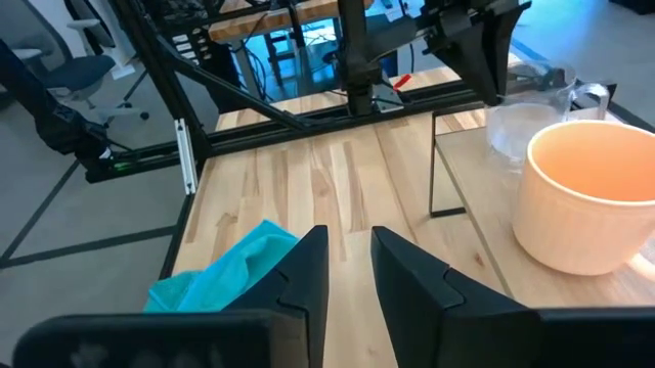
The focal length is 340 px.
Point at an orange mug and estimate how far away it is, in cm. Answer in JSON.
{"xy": [585, 205], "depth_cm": 20.2}
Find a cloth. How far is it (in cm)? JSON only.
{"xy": [199, 290], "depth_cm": 44.3}
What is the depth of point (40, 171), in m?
2.613
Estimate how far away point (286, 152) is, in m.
0.702
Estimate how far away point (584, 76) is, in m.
2.200
